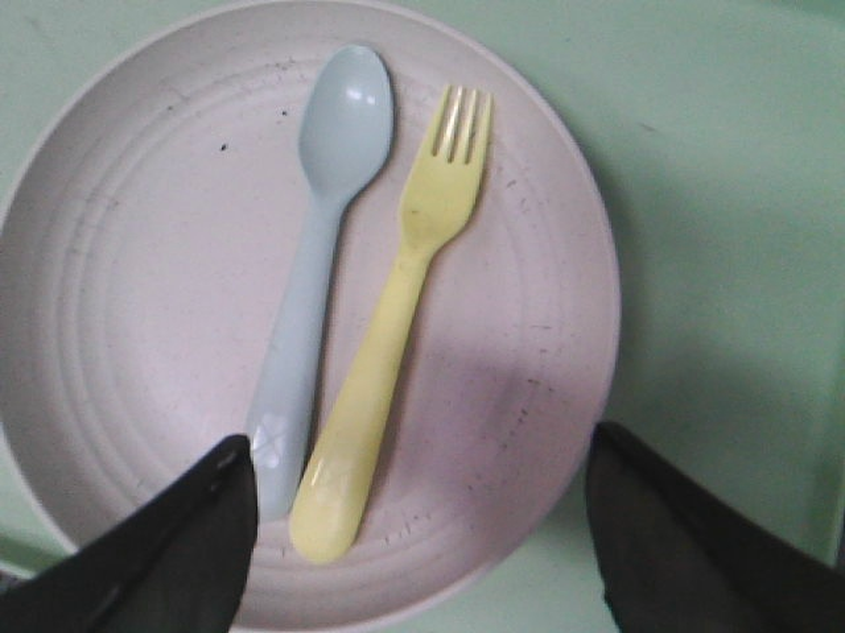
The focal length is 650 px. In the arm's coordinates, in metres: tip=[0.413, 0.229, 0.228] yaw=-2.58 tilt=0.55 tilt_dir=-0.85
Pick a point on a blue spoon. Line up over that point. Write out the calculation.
Blue spoon: pixel (318, 252)
Spot straight below the gripper: (462, 452)
Error right in the picture ~ -0.045 m
Error up in the picture ~ 0.066 m
Picture right, in the arm's axes = (cos(yaw), sin(yaw)) = (cos(-2.58), sin(-2.58)) = (-0.846, -0.533)
Picture up, in the arm's axes = (-sin(yaw), cos(yaw)) = (0.533, -0.846)
Move = error right * picture right + error up * picture up = -0.045 * (-0.846, -0.533) + 0.066 * (0.533, -0.846) = (0.073, -0.032) m
Goal = tip + move = (0.413, 0.229) + (0.073, -0.032) = (0.486, 0.197) m
Distance to move = sqrt(0.073**2 + (-0.032)**2) = 0.080 m
Lined up before moving (within 0.02 m)? 0.080 >= 0.02, so no
